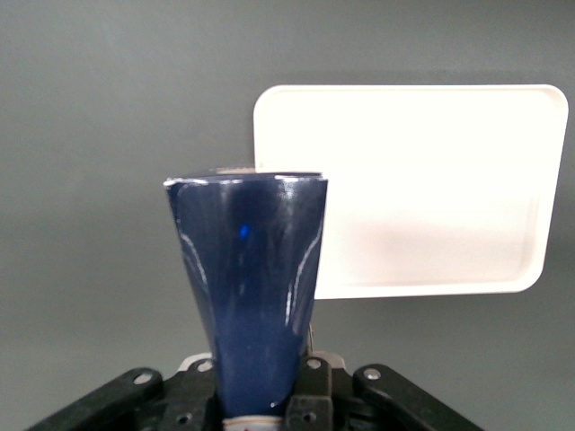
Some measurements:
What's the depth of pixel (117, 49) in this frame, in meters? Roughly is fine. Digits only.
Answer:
0.37
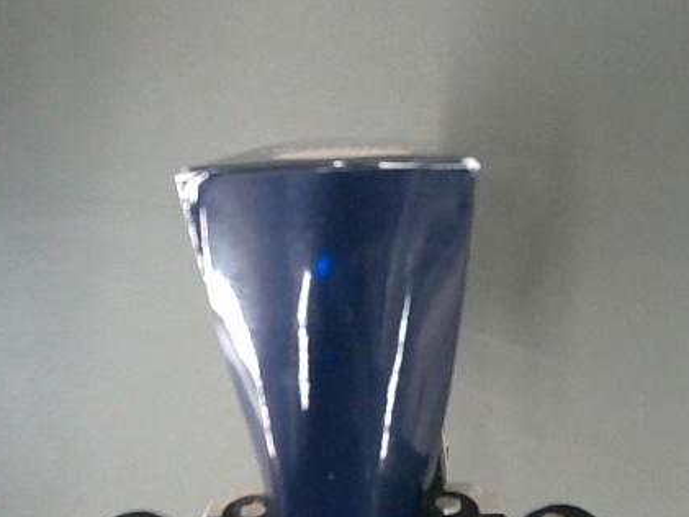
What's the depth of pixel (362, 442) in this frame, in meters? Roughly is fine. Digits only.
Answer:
0.11
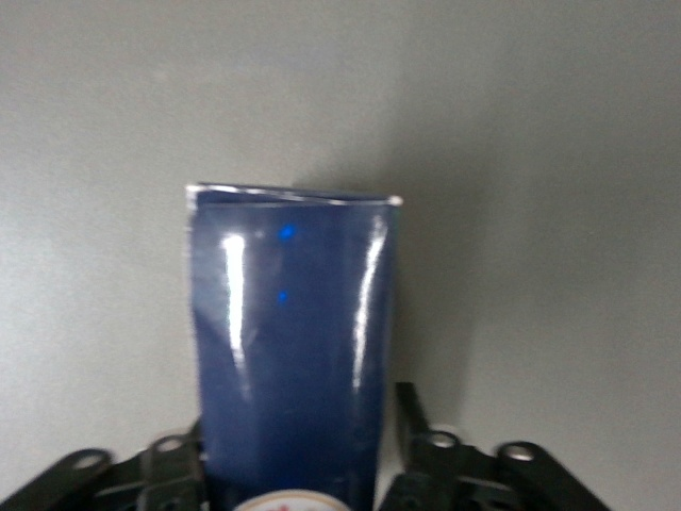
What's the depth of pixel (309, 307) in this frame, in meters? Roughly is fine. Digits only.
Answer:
0.11
